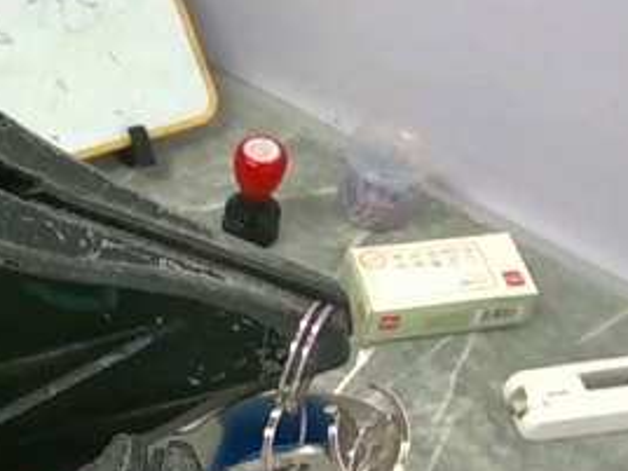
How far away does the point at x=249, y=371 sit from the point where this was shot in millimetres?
It's about 169 mm away.
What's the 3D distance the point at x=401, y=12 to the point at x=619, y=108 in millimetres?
About 162 mm.
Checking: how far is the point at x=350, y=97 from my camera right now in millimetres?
I'd say 752 mm.
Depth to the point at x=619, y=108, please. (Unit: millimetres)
Estimated at 640 mm.
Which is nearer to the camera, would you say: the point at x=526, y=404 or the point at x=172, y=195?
It looks like the point at x=526, y=404 is nearer.
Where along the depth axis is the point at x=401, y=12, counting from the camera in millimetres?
Maybe 687 mm.
